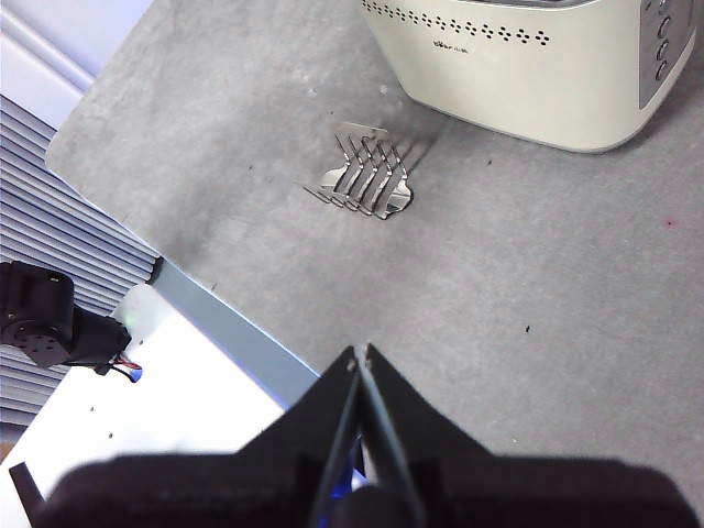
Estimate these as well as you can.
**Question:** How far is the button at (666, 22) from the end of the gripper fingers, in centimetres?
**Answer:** It's 33.6 centimetres.

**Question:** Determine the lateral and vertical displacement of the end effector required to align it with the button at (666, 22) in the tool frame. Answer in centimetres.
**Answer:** You'd move 19.8 centimetres right and 10.1 centimetres up.

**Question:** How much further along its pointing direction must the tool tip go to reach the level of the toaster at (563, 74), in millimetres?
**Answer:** About 258 millimetres along the axis.

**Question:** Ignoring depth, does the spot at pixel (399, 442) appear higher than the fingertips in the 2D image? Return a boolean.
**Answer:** False.

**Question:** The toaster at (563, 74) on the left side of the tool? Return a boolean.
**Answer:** False

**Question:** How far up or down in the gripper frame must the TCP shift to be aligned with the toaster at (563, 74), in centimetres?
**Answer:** The gripper should go 6.9 centimetres up.

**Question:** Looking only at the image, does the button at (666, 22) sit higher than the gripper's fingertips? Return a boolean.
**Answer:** True.

